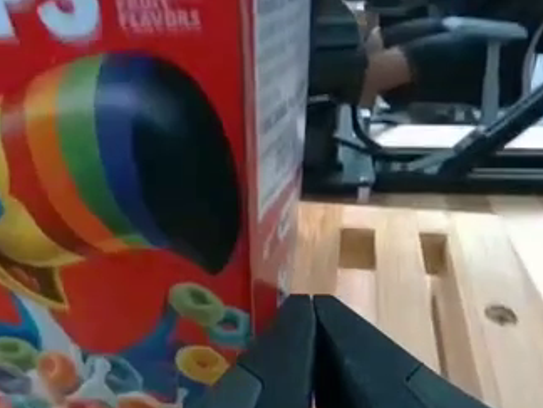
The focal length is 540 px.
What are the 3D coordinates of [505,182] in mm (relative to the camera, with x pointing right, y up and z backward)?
(239, 22, -558)

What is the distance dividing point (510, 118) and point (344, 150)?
0.170 meters

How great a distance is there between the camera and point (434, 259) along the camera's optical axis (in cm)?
46.9

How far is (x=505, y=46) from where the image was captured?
67.19 inches

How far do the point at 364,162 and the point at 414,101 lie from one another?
4.450 feet

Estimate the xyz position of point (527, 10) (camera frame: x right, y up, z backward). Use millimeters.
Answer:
(774, 583, -1667)

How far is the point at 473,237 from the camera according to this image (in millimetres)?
497

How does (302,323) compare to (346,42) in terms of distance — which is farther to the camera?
(346,42)

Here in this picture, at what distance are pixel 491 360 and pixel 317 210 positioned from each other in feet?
0.745

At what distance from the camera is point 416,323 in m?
0.398

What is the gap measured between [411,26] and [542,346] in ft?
5.018

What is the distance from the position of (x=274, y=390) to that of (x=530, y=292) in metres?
0.416

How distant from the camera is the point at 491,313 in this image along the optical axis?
15.99 inches

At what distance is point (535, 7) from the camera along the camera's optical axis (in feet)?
5.466

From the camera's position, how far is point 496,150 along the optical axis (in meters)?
0.550

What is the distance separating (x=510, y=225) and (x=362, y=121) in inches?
9.64

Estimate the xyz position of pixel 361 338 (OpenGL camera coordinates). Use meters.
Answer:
(0.014, -0.021, -0.082)

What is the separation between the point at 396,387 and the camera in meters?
0.067

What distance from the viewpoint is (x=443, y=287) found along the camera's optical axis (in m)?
0.433
